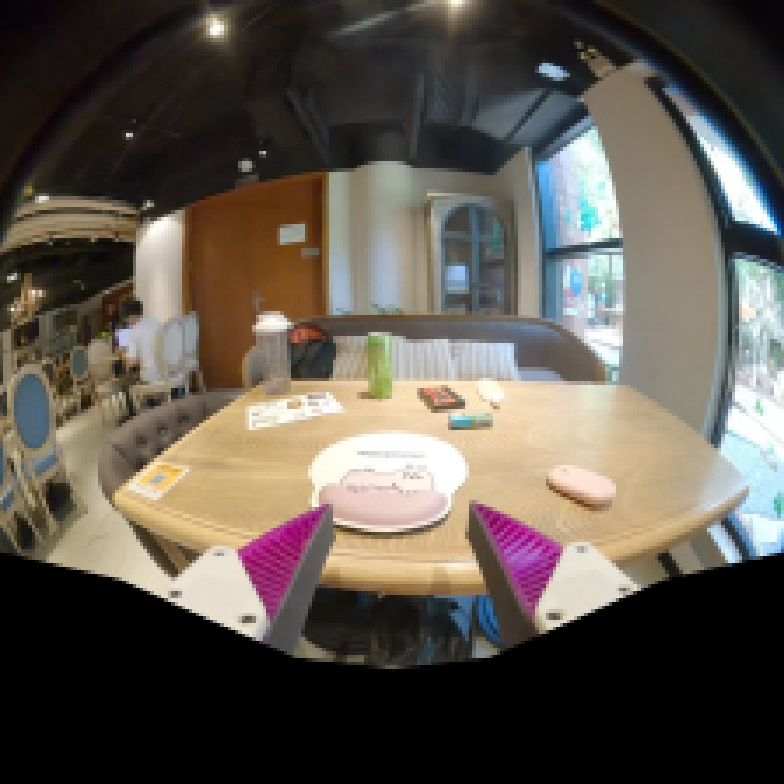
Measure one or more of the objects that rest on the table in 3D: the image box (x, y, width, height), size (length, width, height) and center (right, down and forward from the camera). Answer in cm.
pink mouse pad: [318, 483, 134, 49], [15.5, 5.0, 2.3], [-1.1, 14.1, 33.7] cm

